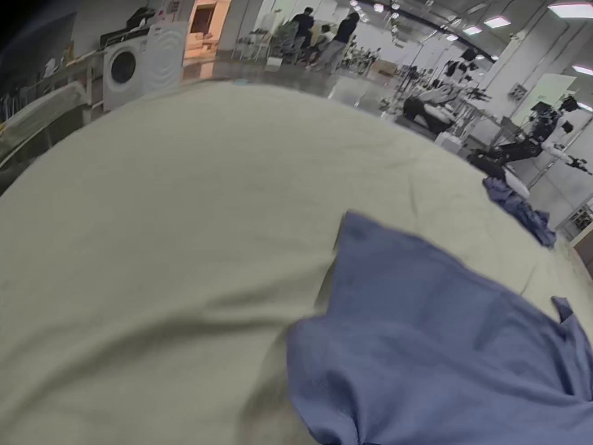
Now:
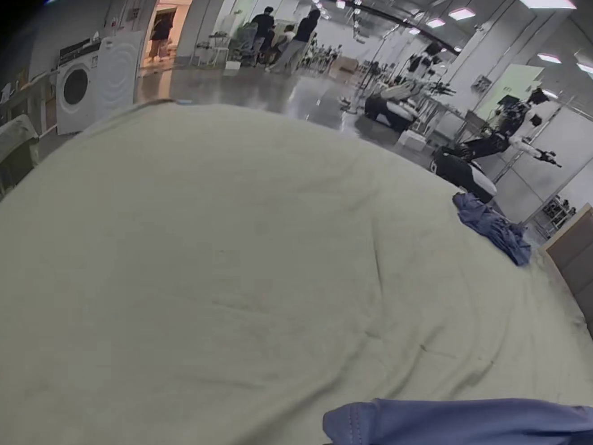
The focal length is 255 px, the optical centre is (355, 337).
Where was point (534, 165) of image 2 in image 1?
[566, 173]
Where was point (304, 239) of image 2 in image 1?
[350, 176]
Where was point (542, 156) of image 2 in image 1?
[574, 163]
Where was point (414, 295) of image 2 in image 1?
[442, 230]
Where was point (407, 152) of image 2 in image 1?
[442, 153]
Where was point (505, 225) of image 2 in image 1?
[531, 208]
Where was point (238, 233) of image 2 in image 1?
[295, 163]
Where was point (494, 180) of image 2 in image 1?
[528, 185]
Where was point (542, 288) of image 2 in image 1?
[566, 271]
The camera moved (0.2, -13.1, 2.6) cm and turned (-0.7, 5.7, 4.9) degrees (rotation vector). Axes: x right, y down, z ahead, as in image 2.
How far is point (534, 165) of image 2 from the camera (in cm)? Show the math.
Same point in image 1: (566, 173)
Lens distortion: too large to triangulate
Estimated depth ≈ 209.7 cm
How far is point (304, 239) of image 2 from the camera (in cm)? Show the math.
Same point in image 1: (350, 176)
Lens distortion: too large to triangulate
Estimated depth ≈ 33.2 cm
